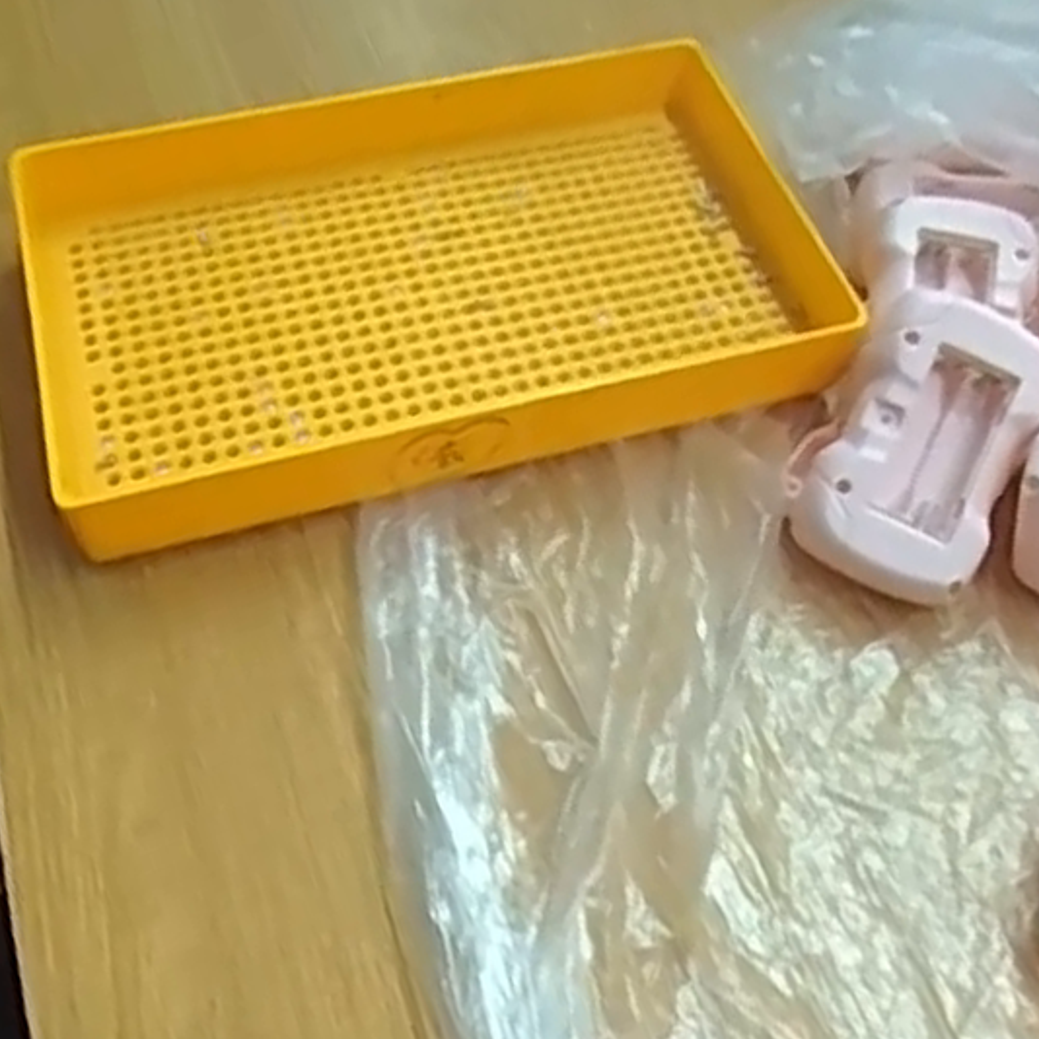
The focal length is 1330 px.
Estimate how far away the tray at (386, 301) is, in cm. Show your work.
Opposite edges: (35, 373), (810, 218)
True size ≈ 25.7 cm
Size in pixels = √((810 − 35)² + (373 − 218)²) = 790 px
Distance = focal length × true size ÷ size in pixels = 1330 × 25.7 ÷ 790 = 43.3 cm
